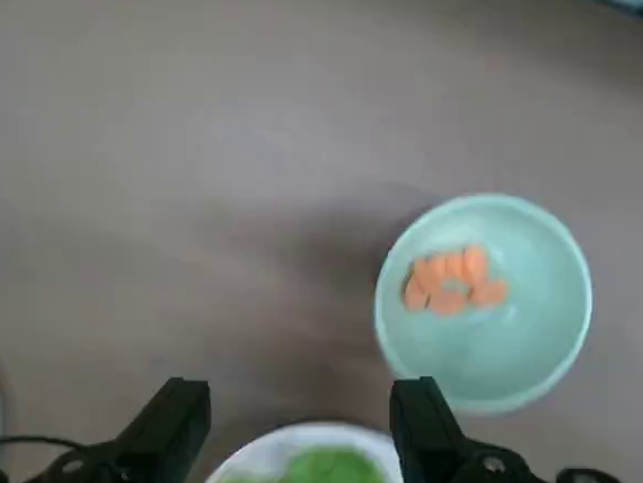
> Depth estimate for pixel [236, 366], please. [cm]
29.6
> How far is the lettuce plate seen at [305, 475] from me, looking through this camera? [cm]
28.8
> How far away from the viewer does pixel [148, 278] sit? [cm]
29.4
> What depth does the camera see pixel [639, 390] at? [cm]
28.7
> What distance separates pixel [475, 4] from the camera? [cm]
27.3
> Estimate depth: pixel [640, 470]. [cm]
29.1
